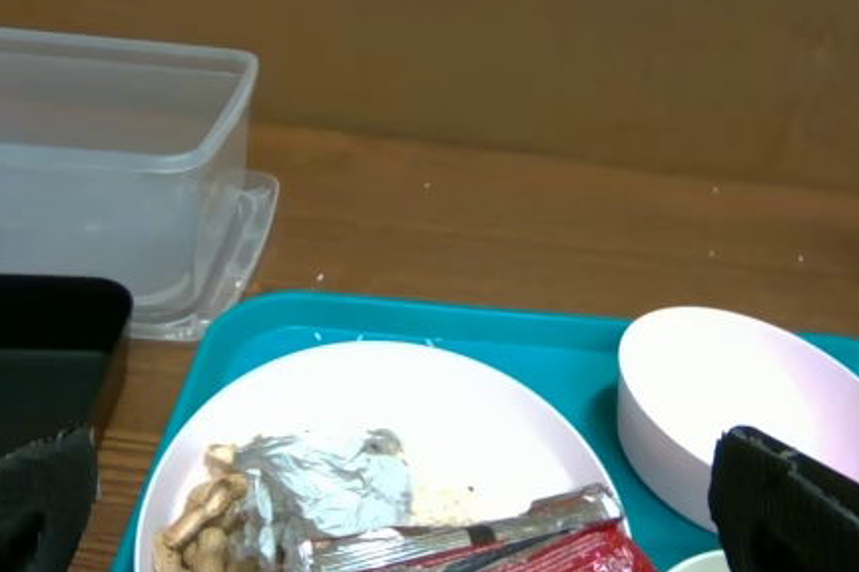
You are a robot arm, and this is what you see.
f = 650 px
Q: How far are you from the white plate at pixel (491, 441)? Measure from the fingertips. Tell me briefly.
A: Roughly 22.3 centimeters.
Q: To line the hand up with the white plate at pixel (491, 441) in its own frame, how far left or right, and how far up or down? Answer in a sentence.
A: Go 4.0 centimeters to the right and 15.3 centimeters down.
